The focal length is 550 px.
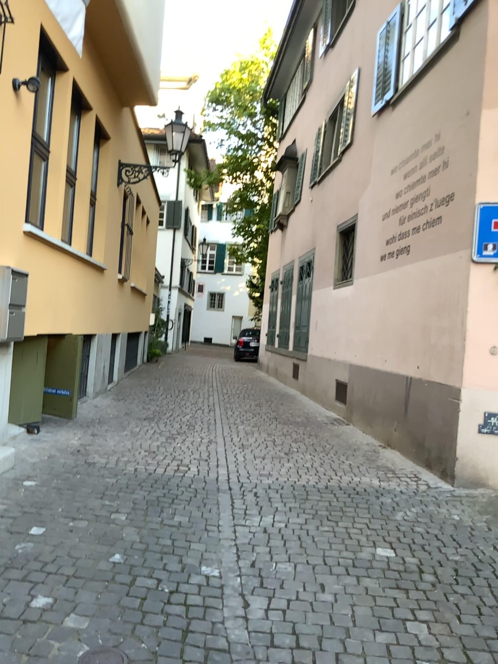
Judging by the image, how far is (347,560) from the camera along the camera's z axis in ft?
10.9

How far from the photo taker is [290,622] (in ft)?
8.62

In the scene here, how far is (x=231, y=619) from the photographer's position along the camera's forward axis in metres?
2.59

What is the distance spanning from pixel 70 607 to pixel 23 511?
1.27 meters

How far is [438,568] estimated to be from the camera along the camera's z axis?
129 inches

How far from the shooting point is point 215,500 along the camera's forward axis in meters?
4.20

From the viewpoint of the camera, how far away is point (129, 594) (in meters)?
2.70

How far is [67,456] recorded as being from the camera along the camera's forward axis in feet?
16.3

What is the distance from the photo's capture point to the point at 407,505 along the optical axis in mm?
4418

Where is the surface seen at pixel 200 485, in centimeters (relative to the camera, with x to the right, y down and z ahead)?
(-40, 131, 452)

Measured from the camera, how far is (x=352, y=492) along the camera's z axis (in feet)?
15.2

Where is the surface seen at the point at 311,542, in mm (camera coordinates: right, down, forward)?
(410, 1410, 3576)

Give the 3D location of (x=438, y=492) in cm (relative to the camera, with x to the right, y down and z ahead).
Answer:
(166, 146, 479)

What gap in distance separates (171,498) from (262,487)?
821mm
